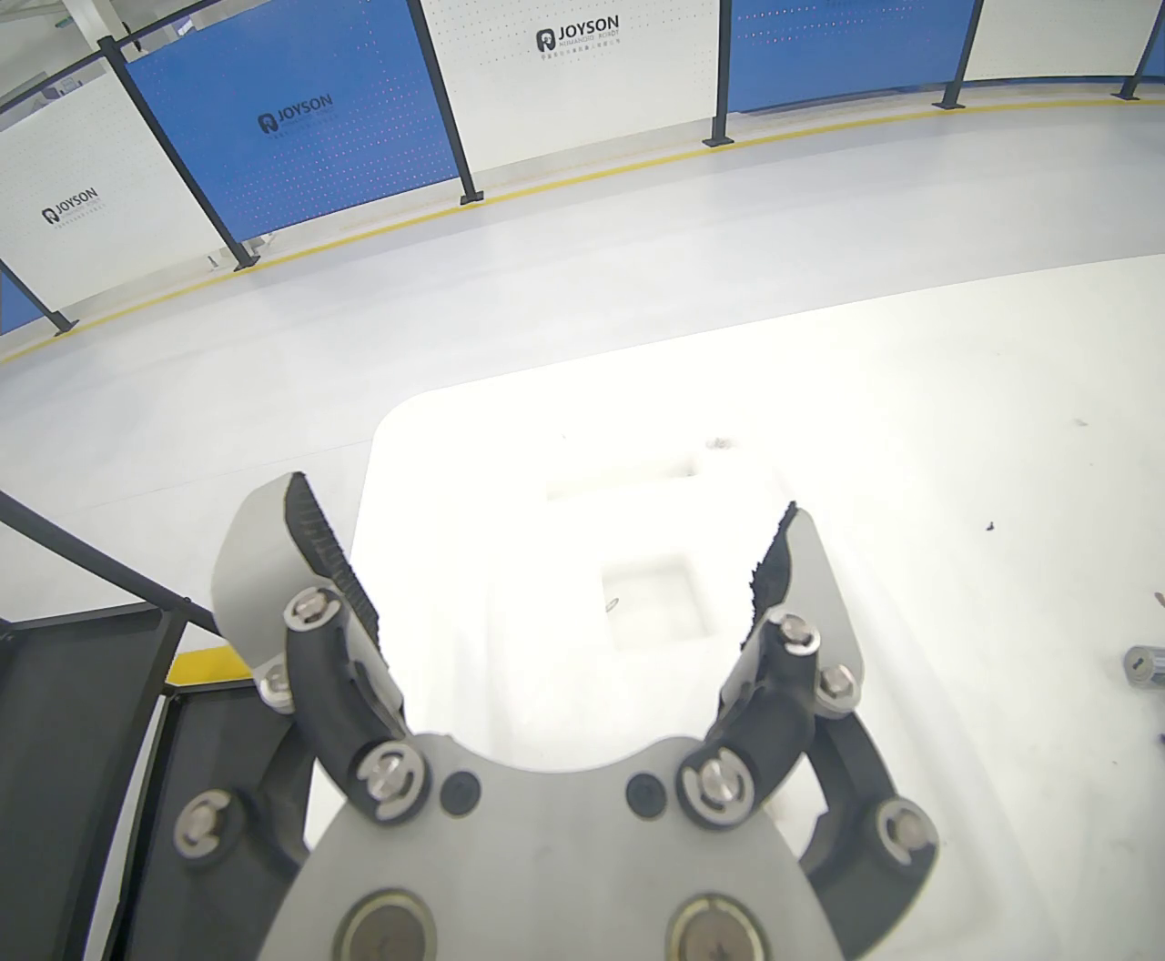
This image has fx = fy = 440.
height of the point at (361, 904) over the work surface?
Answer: 17.7 centimeters
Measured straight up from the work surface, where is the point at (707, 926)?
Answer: 17.1 centimeters
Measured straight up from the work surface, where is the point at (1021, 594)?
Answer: 0.0 centimeters
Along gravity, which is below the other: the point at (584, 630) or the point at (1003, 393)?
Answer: the point at (1003, 393)
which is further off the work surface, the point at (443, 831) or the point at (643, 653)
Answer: the point at (443, 831)
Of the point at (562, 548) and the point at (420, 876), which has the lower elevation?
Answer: the point at (562, 548)
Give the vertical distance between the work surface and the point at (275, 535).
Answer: 16.8 centimeters
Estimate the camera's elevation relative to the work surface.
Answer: 24.0 centimeters
